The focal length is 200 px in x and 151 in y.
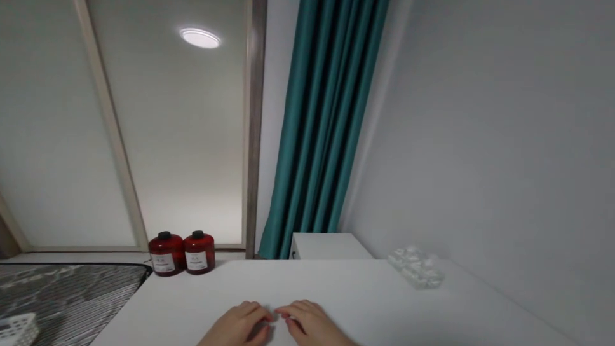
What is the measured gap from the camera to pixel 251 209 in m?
1.368

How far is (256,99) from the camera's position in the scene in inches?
44.92

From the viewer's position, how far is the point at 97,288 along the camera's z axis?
0.557m

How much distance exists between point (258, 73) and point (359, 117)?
0.592m

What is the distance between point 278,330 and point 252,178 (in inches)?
42.17

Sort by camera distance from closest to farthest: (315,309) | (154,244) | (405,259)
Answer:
(315,309), (154,244), (405,259)

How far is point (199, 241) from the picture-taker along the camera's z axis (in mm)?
451

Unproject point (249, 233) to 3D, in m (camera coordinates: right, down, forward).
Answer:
(-0.439, 0.607, 1.412)

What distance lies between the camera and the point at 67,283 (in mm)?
564

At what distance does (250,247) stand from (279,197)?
70.9 cm

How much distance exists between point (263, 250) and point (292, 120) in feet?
3.941

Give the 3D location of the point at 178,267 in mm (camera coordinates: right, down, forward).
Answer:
(-336, 325, 450)

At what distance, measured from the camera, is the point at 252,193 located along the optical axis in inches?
52.07

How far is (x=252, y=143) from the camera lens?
1226mm

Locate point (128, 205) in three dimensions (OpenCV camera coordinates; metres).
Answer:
(-1.335, 0.310, 1.346)

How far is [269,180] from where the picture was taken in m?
1.456

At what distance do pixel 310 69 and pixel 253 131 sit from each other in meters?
0.472

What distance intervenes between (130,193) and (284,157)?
3.952 ft

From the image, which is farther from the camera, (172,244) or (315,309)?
(172,244)

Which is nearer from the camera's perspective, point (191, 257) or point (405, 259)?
point (191, 257)

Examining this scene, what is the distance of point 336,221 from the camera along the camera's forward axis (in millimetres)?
1354

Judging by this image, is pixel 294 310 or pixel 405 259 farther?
pixel 405 259

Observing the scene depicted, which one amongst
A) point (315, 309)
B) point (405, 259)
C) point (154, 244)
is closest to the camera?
point (315, 309)
